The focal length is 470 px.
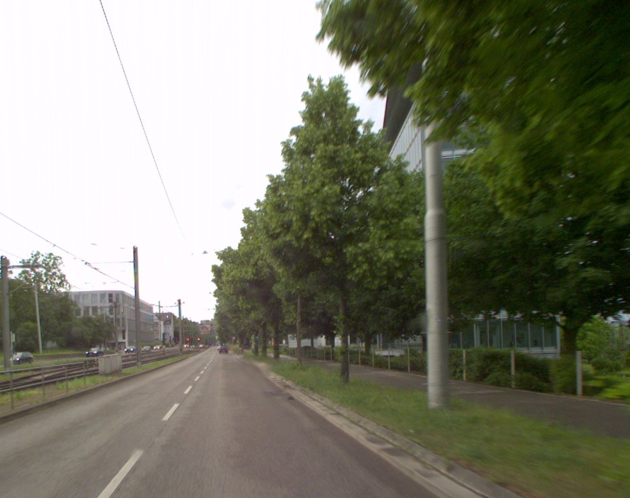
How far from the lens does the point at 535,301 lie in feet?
51.5

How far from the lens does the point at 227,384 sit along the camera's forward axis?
1780cm

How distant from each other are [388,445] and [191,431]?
11.5 feet

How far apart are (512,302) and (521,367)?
2915 millimetres

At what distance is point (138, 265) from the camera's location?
97.0 ft

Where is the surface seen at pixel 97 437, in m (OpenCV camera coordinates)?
(-3.67, 3.08, 7.06)

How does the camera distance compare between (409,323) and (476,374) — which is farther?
(409,323)

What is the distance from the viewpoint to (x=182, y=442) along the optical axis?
689 cm

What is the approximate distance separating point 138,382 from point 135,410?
9631 mm

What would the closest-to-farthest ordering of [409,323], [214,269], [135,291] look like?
[409,323] → [135,291] → [214,269]

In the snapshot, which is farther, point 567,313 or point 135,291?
point 135,291

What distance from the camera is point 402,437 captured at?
657 cm

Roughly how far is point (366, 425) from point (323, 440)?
1.06 meters

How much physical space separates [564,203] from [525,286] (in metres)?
5.82

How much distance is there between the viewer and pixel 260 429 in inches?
320

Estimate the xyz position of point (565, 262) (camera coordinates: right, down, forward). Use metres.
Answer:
(5.46, 0.43, 12.23)

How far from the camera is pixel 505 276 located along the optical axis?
14015 millimetres

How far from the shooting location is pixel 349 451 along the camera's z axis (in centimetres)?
648

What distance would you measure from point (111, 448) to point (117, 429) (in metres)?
1.64

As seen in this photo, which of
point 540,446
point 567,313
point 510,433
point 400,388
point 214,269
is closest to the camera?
point 540,446

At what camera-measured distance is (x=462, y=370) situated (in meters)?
17.8

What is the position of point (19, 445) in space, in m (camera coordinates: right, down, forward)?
(-4.65, 2.98, 6.33)
